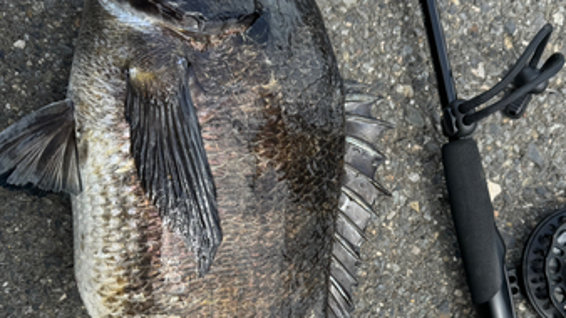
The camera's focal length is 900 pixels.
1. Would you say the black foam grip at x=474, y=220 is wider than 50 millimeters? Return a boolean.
False
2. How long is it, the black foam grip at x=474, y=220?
102 millimeters
